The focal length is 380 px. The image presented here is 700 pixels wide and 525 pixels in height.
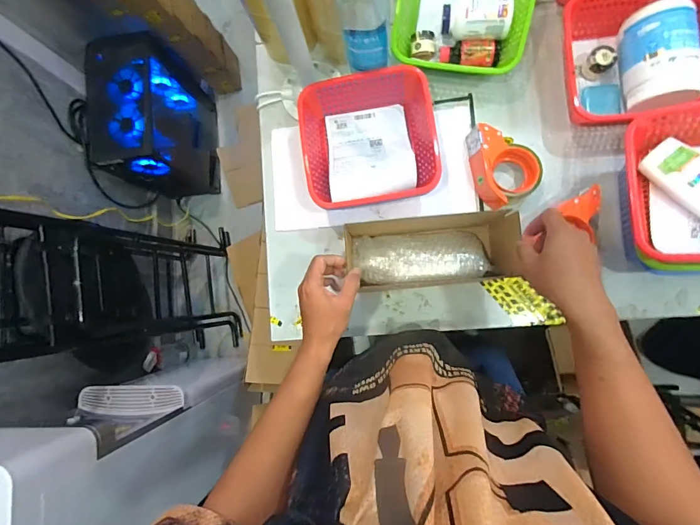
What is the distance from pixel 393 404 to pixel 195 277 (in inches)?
54.79

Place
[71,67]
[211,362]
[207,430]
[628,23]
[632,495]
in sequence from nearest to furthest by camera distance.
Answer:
[632,495] < [628,23] < [207,430] < [71,67] < [211,362]

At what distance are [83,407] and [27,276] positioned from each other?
370mm

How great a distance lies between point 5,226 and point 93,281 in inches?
8.63

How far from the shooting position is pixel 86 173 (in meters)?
1.17

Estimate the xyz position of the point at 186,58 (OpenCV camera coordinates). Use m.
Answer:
(-0.611, -0.765, 1.429)

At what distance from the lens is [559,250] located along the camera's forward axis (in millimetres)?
450

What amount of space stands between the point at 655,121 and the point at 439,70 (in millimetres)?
371

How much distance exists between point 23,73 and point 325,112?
83.7cm

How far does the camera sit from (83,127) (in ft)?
3.86

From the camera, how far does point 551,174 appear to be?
2.328ft

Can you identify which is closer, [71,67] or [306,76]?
[306,76]

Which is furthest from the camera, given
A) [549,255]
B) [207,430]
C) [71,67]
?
[71,67]

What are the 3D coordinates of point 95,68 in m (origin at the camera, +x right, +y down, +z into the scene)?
(-0.829, -0.630, 1.242)

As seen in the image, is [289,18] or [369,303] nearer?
[289,18]

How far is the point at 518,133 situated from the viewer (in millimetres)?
726

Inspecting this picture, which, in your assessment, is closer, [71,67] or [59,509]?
[59,509]

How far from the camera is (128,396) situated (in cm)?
97.1

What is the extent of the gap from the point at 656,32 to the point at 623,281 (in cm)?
41.0

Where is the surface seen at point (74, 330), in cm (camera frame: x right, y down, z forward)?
(-61.9, 15.2, 85.7)

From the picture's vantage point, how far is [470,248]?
2.158 ft

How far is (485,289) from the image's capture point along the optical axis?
0.70 metres

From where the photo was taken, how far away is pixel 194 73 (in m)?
1.49
